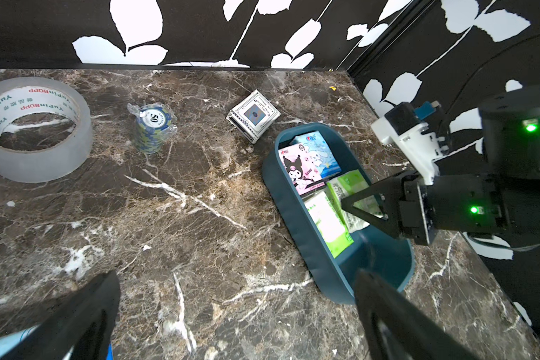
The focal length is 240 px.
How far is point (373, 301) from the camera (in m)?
0.086
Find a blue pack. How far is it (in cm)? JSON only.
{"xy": [318, 149], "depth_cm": 38.2}
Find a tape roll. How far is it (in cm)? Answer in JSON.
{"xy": [14, 98], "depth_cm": 25.2}
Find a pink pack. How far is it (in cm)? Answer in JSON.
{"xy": [297, 161], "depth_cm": 34.6}
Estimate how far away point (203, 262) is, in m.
0.282
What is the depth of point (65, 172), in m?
0.262
